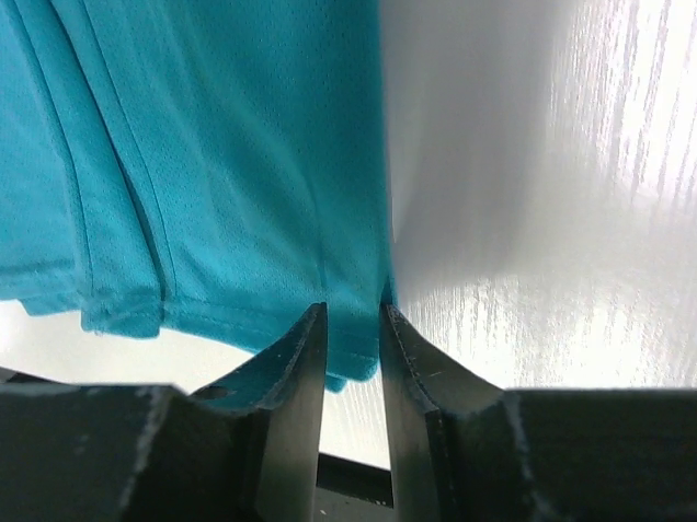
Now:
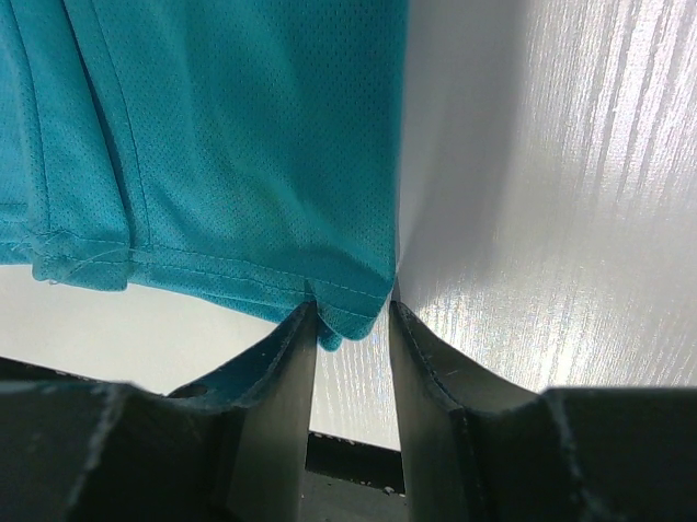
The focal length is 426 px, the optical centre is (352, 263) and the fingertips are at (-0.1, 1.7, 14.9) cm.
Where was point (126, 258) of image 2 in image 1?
[157, 309]
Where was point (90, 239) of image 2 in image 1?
[127, 294]
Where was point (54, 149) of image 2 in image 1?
[94, 224]
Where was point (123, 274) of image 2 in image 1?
[155, 323]
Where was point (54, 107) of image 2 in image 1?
[93, 191]
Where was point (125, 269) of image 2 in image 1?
[157, 319]
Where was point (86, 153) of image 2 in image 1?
[120, 225]
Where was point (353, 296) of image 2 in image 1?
[356, 340]
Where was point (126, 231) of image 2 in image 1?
[157, 286]
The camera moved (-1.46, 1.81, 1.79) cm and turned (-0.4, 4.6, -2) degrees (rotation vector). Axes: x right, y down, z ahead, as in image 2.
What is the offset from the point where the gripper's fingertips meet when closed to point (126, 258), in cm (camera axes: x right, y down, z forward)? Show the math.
Match in image 1: (157, 309)
Lens distortion: small
With the camera's turn undone = (157, 309) rotated by (0.4, -4.6, 2) degrees = (113, 300)
Disparity in y = 300 − 258 = 42 px
Pixels from centre = 300 − 263 = 37 px
Depth = (focal length × move down − pixels from centre × move ahead) ÷ disparity = (426 × 1.81 − 37 × 1.79) ÷ 42 = (771.06 − 66.23) ÷ 42 = 704.83 ÷ 42 = 16.8 cm
Right of the camera = (x − centre x) × depth ÷ focal length = (126 − 352) × 16.8 ÷ 426 = -8.9 cm
Down from the camera = (y − centre y) × depth ÷ focal length = (258 − 263) × 16.8 ÷ 426 = -0.2 cm
From the fingertips = (right, down, depth) − fingertips = (-8.9, -0.2, 16.8) − (-0.1, 1.7, 14.9) = (-8.8, -1.9, 1.9) cm
Between the fingers? no
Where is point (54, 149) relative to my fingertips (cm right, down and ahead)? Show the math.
Match in image 1: (94, 224)
Lens distortion: small
With the camera's turn undone = (94, 224) rotated by (0.4, -4.6, 2) degrees = (46, 209)
Disparity in y = 209 − 149 = 60 px
Pixels from centre = 209 − 263 = -54 px
Depth = (focal length × move down − pixels from centre × move ahead) ÷ disparity = (426 × 1.81 − (-54) × 1.79) ÷ 60 = (771.06 − (-96.66)) ÷ 60 = 867.72 ÷ 60 = 14.5 cm
Right of the camera ≈ -10.3 cm
Down from the camera ≈ -3.9 cm
From the fingertips = (right, down, depth) − fingertips = (-10.3, -3.9, 14.5) − (-0.1, 1.7, 14.9) = (-10.2, -5.6, -0.4) cm
Between the fingers? no
